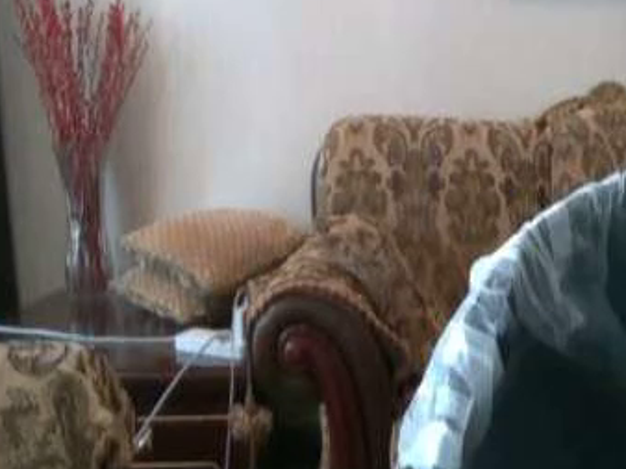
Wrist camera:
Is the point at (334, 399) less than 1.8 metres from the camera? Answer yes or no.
yes
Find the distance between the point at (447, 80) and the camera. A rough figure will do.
2.2 metres
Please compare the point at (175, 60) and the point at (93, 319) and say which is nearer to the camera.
the point at (93, 319)
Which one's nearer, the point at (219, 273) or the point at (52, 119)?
the point at (219, 273)
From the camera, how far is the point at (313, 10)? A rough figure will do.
2.2 metres
